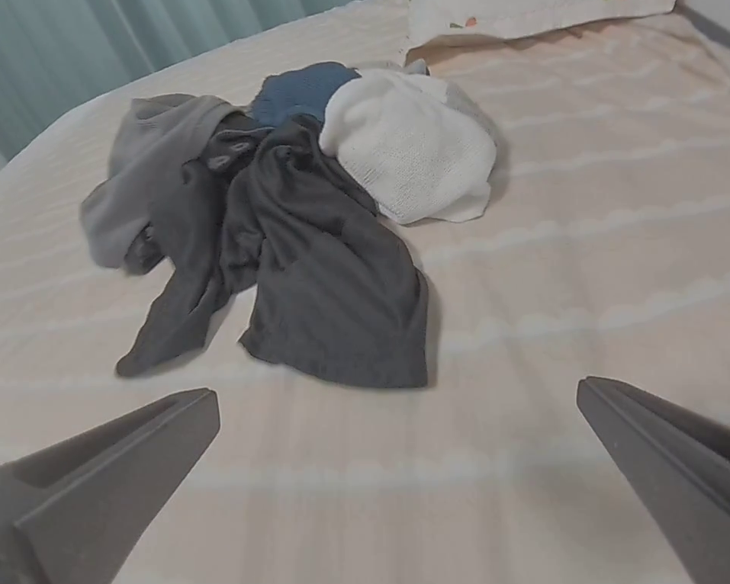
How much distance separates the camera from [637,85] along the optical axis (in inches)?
13.19

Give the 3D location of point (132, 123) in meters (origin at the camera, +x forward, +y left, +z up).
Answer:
(0.394, 0.276, 0.182)

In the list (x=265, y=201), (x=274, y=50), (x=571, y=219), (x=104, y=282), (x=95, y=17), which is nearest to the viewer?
(x=571, y=219)

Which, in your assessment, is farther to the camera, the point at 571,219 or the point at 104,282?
the point at 104,282

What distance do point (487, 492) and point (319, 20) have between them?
1.110 metres

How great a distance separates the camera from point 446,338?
0.256m

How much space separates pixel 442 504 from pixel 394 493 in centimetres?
2.6

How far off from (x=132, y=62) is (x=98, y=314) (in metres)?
1.698

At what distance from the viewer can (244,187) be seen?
35.9cm

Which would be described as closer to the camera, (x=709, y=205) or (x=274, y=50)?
(x=709, y=205)

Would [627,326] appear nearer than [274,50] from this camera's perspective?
Yes

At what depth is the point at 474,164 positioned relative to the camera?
291 mm

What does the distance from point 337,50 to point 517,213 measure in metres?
0.574

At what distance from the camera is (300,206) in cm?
31.9

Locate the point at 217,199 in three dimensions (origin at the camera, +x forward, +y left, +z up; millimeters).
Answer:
(365, 144, 85)

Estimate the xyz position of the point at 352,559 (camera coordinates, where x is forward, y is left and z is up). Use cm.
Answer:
(19.6, 0.8, -14.1)

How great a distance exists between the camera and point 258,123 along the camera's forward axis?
394mm

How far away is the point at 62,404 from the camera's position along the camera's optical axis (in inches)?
13.06

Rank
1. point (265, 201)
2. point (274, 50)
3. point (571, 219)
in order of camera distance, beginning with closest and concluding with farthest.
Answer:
point (571, 219) < point (265, 201) < point (274, 50)

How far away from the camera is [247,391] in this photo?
282 mm

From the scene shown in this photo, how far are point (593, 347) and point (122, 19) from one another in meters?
1.988

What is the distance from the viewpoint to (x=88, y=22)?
1305mm

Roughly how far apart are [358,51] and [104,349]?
0.609 metres
